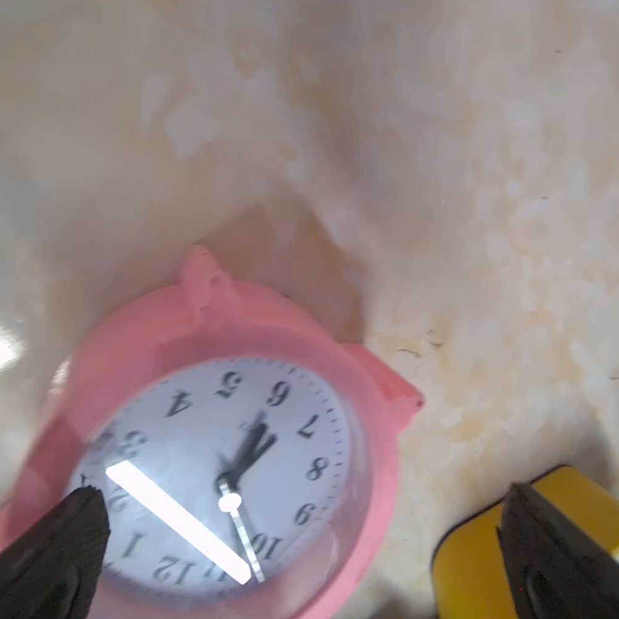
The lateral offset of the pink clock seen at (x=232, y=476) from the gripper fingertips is 1.8 centimetres to the left.
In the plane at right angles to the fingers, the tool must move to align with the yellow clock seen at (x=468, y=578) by 7.4 centimetres to the right and 10.1 centimetres down.
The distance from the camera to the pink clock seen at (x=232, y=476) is 11.7 centimetres.
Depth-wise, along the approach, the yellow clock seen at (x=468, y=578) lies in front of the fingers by 4.2 centimetres.
